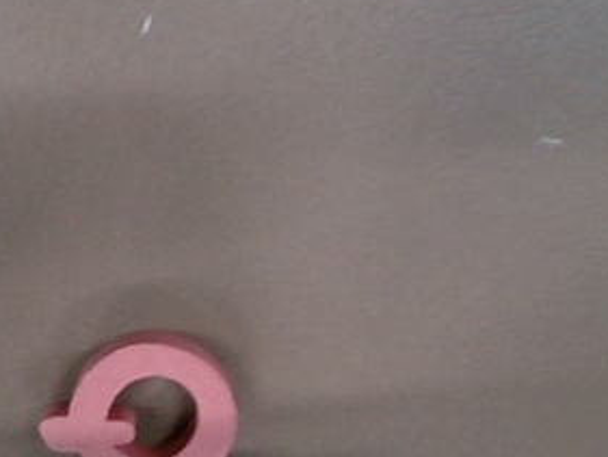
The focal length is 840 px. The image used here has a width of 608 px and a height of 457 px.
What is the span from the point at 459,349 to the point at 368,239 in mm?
30

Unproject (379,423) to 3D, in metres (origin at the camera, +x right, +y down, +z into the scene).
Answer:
(0.015, 0.040, 0.178)

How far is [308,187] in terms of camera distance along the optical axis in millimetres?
164

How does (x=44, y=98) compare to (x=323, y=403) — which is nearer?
(x=44, y=98)

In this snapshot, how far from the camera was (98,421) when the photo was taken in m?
0.16

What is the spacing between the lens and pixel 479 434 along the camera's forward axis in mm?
182

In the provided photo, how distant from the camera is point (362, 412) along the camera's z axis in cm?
17.7

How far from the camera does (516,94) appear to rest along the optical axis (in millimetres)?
165

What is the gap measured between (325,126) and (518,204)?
4.1cm

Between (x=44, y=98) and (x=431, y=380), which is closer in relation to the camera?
(x=44, y=98)

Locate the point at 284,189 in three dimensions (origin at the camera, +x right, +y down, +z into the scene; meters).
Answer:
(-0.004, -0.007, 0.163)

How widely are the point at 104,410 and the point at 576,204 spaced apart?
99 millimetres

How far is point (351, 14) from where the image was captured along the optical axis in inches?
6.20

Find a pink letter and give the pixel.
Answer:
(152, 425)

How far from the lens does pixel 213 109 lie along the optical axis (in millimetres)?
158

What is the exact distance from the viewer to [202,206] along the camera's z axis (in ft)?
0.53

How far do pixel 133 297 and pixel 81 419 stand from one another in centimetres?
2.6
